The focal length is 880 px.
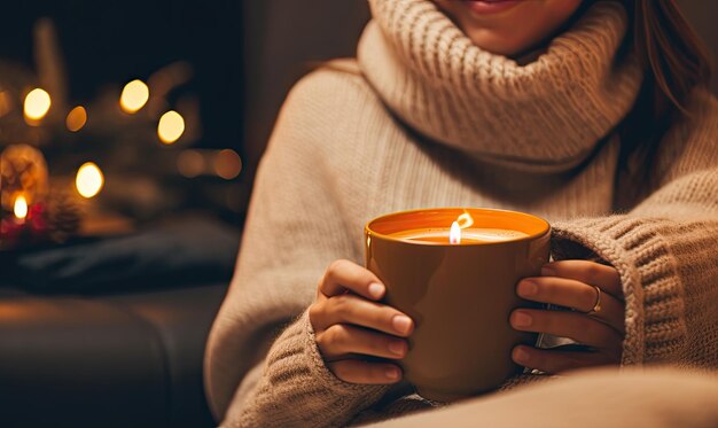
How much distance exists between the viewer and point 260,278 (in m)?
0.98

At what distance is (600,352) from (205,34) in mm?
2281

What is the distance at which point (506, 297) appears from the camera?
0.56 metres

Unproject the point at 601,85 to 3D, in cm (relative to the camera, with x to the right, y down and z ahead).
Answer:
(26, -14, 94)

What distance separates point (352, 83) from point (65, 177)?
134cm

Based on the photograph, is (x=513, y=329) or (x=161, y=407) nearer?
(x=513, y=329)

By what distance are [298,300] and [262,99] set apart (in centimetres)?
174

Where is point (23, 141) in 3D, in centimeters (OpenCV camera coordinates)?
(-82, -18, 215)

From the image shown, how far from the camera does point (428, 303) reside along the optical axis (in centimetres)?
55

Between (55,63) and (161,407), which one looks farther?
(55,63)

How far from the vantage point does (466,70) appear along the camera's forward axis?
2.89 feet

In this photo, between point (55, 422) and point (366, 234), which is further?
point (55, 422)

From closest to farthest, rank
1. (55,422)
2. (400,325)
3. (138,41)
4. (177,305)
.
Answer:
(400,325) < (55,422) < (177,305) < (138,41)

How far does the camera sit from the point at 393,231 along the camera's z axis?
635 mm

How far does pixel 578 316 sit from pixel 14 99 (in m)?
1.89

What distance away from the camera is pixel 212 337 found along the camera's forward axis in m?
1.02

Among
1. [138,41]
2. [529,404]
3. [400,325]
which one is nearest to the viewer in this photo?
[529,404]

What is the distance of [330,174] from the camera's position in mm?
1003

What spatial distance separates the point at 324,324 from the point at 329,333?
0.02 m

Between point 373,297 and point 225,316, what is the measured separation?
1.45 feet

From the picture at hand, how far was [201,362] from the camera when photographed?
1250mm

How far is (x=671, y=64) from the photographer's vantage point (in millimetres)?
947

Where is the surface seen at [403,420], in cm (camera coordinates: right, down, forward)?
(3, 12, 51)
